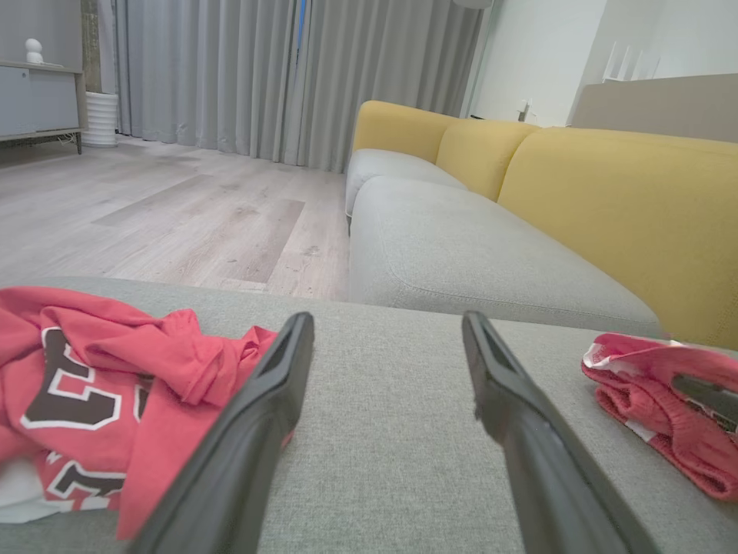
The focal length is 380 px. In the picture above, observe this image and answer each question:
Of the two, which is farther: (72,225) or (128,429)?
(72,225)

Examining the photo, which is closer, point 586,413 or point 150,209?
point 586,413

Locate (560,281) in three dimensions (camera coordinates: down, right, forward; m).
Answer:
(0.008, 0.359, 0.685)

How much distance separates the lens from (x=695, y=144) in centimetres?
79.2

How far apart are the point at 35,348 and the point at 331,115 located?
3575 mm

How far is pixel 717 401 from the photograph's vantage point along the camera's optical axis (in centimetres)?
21.8

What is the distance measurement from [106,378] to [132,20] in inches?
156.70

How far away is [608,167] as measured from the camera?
98.2cm

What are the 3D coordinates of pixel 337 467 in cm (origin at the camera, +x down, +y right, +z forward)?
(11.0, -1.8, 21.2)

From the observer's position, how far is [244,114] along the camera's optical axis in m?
3.40

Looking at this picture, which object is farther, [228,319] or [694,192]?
[694,192]

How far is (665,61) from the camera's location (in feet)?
5.03

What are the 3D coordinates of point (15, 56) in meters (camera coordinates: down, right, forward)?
(-1.289, -2.062, 2.216)

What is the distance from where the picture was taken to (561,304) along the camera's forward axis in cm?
63.7

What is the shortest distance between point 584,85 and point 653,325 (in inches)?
57.45

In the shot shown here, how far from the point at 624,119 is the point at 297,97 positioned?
8.965 feet

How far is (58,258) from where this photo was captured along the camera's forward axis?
117.2 centimetres

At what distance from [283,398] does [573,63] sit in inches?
86.58

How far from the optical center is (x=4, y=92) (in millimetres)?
1792

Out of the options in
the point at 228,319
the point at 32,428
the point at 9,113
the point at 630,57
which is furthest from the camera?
the point at 9,113

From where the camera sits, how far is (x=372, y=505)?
0.638 feet

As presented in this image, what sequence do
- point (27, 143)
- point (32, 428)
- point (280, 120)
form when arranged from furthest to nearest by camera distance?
point (280, 120), point (27, 143), point (32, 428)

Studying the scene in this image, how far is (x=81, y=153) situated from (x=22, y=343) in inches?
116.31
